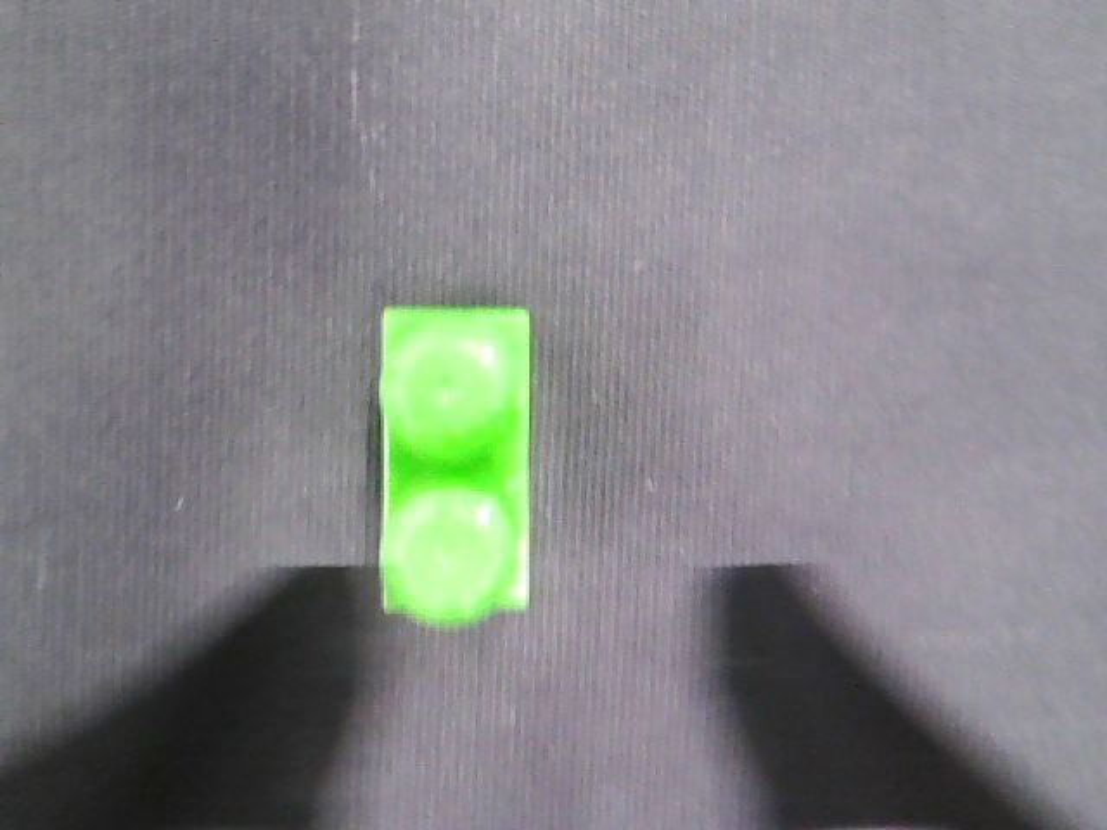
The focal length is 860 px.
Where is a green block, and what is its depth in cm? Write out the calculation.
Pixel: (455, 466)
Endpoints: (454, 306), (454, 625)
Size in the image = 625 − 306 = 319 px
Physical size ≈ 6.4 cm
Depth = focal length × physical size ÷ size in the image = 860 × 6.4 ÷ 319 = 17.3 cm
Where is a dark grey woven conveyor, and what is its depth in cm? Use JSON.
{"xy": [865, 258], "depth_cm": 20.8}
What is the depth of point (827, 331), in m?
0.21
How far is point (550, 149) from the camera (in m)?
0.21
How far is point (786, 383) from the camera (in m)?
0.21
